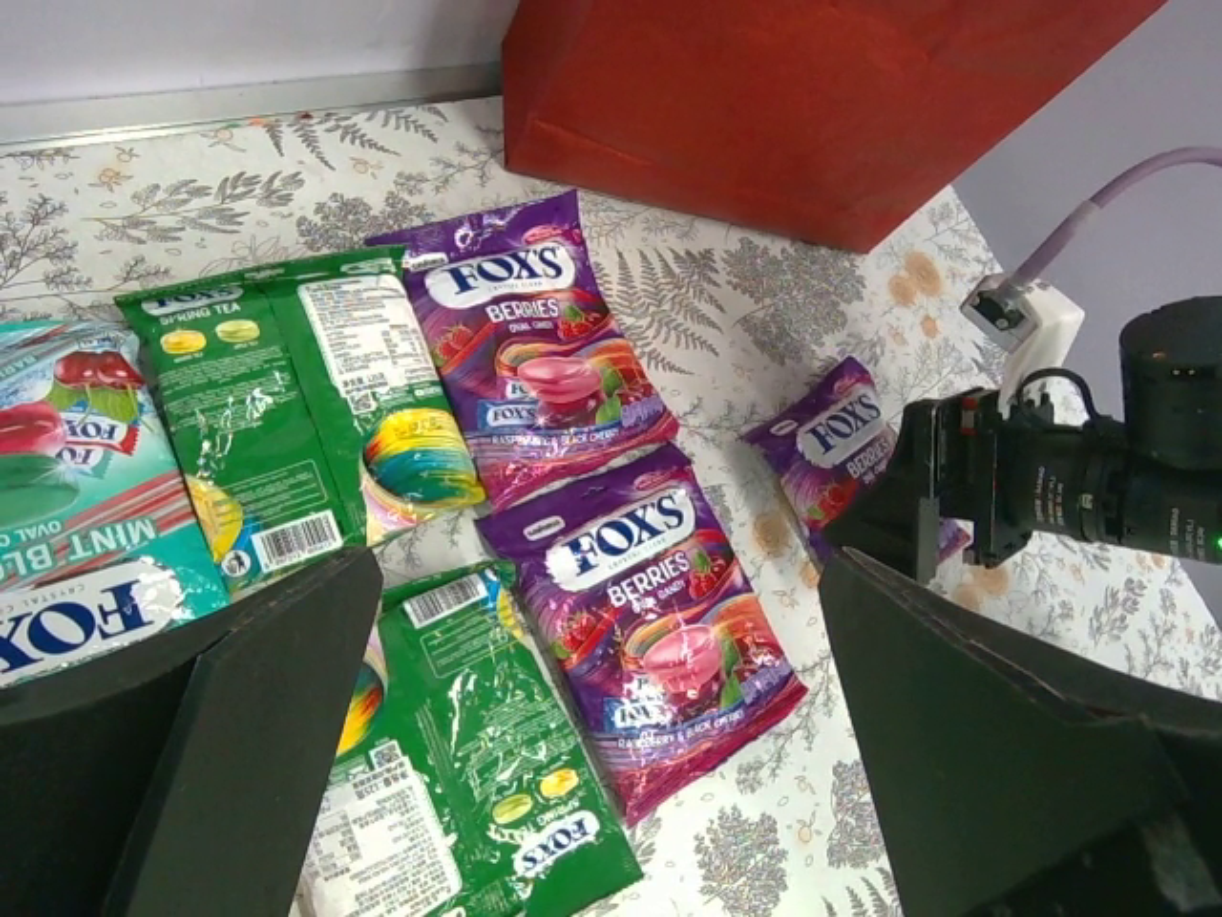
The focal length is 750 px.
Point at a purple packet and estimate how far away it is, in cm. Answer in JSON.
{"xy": [646, 612], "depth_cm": 40.0}
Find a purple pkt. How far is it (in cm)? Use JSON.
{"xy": [829, 444], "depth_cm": 48.9}
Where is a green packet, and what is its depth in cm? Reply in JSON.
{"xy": [464, 803], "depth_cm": 32.1}
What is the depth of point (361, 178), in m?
0.44
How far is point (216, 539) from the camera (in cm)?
32.8
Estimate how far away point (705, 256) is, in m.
0.54
